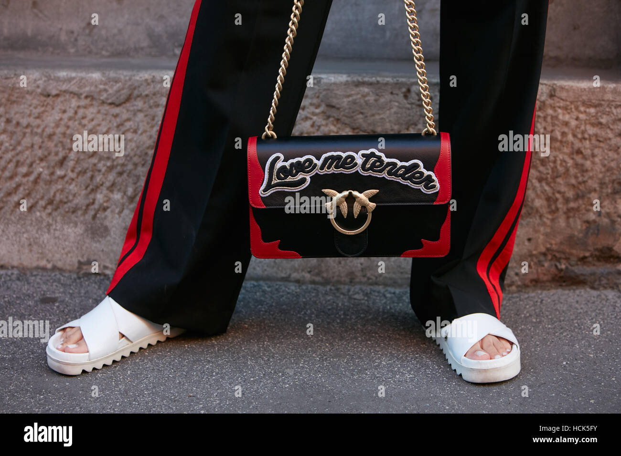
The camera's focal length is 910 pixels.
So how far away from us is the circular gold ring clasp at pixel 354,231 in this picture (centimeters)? It's roughly 122.8 cm from the lens.
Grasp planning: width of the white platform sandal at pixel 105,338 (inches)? 3.2 in wide.
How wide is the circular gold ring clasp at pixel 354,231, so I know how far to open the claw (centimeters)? The circular gold ring clasp at pixel 354,231: about 4.8 cm.
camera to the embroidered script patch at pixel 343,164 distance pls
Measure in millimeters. Depth: 1215 mm.
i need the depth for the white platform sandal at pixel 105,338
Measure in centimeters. It's roughly 126.9 cm from the lens.
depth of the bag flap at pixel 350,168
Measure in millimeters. The bag flap at pixel 350,168 sits about 1215 mm away.
